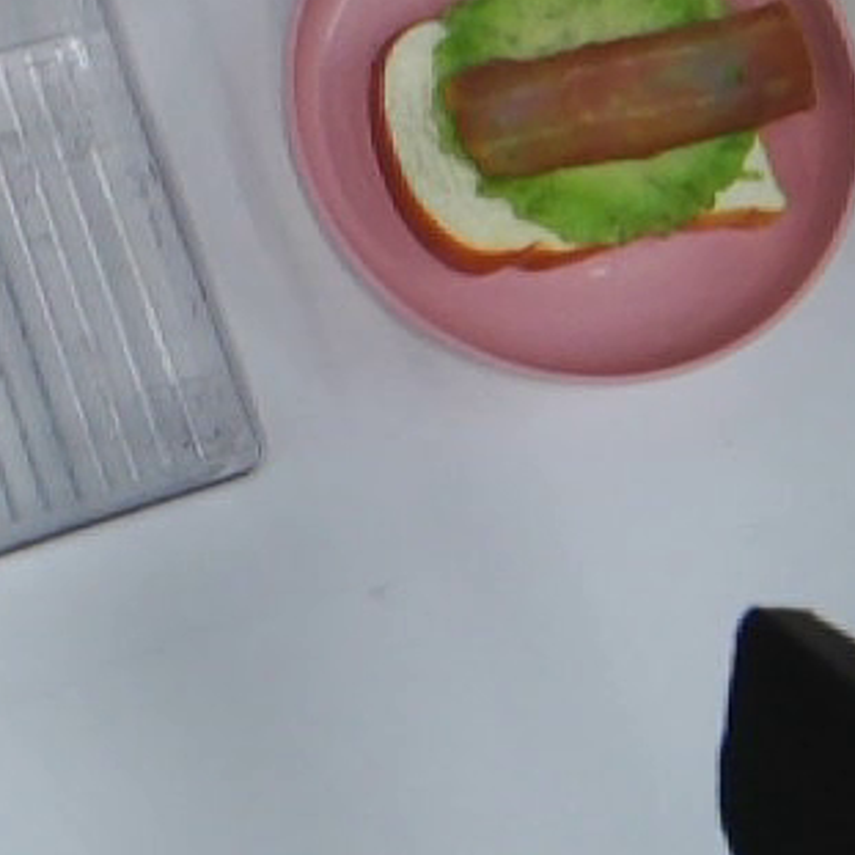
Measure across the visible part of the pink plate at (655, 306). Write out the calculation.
Physical size ≈ 20.6 cm
Edges: (298, 11), (854, 196)
Size in pixels = sqrt((854 - 298)^2 + (196 - 11)^2) = 586 px
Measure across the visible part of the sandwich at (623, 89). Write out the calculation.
Physical size ≈ 15.4 cm
Edges: (374, 140), (808, 53)
Size in pixels = sqrt((808 - 374)^2 + (140 - 53)^2) = 443 px
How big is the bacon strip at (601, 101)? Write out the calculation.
Physical size ≈ 12.5 cm
Edges: (461, 131), (808, 59)
Size in pixels = sqrt((808 - 461)^2 + (131 - 59)^2) = 354 px
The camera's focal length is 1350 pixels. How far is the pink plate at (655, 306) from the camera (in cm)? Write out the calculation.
Depth = focal length * physical size / size in pixels = 1350 * 20.6 / 586 = 47.5 cm
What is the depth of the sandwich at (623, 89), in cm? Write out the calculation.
Depth = focal length * physical size / size in pixels = 1350 * 15.4 / 443 = 46.9 cm
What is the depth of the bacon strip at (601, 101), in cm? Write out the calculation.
Depth = focal length * physical size / size in pixels = 1350 * 12.5 / 354 = 47.7 cm
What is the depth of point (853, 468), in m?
0.49
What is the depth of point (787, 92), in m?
0.48
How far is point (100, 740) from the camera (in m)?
0.45
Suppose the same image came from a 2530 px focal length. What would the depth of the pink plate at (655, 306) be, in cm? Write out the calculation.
Depth = focal length * physical size / size in pixels = 2530 * 20.6 / 586 = 88.9 cm
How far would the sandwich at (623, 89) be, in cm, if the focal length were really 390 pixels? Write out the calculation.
Depth = focal length * physical size / size in pixels = 390 * 15.4 / 443 = 13.6 cm
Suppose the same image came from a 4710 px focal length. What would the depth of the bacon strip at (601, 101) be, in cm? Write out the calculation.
Depth = focal length * physical size / size in pixels = 4710 * 12.5 / 354 = 166.3 cm
